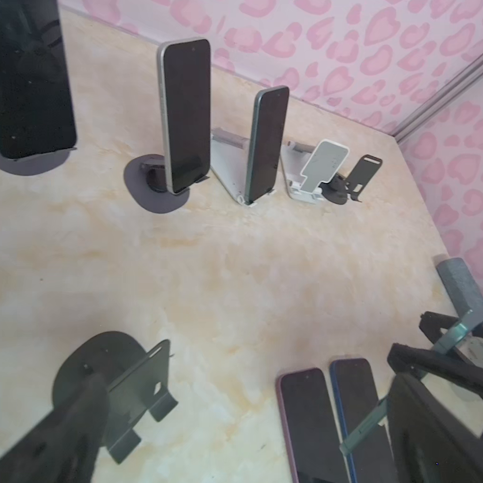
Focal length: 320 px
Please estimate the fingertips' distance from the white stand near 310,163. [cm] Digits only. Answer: 44.3
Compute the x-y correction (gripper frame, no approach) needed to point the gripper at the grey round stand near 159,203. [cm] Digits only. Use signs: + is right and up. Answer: [-11.2, -8.5]
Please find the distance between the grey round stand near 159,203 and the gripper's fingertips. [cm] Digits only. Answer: 33.3
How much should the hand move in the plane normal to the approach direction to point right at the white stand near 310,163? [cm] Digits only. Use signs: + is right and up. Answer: [10.0, -7.8]
